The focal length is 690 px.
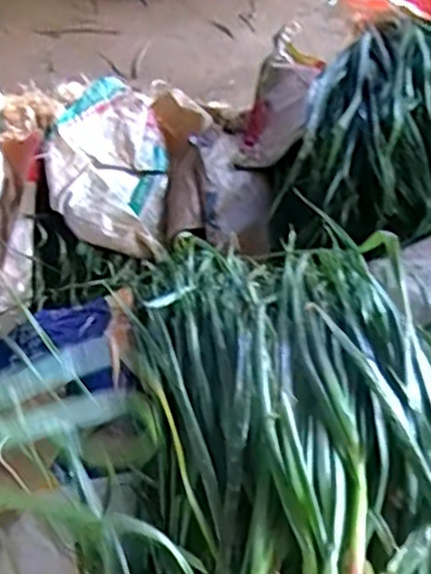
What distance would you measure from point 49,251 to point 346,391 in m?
0.65

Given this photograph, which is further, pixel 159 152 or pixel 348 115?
pixel 159 152

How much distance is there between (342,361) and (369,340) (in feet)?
0.13

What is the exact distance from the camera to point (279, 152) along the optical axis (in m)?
1.28

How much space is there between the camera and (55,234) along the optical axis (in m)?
1.12

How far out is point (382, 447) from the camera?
1.868 feet

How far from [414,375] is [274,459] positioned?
0.15 m

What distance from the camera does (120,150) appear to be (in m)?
1.26

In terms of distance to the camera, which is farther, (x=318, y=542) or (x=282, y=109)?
(x=282, y=109)

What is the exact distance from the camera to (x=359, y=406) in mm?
601

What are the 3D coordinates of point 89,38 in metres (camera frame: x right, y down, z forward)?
(-0.502, -0.980, 2.765)

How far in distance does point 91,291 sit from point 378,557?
65.6 cm

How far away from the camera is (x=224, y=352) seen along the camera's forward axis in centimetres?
67.1

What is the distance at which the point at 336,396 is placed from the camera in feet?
2.00

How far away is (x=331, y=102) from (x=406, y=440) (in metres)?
0.74

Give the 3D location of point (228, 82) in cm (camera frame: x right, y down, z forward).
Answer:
(4.6, -76.6, 266.5)

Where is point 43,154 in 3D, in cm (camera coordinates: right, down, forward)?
(-29.3, -22.6, 117.5)

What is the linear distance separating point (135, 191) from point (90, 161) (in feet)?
0.31

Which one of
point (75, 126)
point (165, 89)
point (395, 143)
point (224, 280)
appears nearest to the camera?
point (224, 280)

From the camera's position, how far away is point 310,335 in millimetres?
675

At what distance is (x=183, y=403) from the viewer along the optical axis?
2.075ft

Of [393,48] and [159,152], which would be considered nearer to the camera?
[393,48]

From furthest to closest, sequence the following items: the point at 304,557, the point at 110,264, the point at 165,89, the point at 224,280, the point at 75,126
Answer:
the point at 165,89 → the point at 75,126 → the point at 110,264 → the point at 224,280 → the point at 304,557
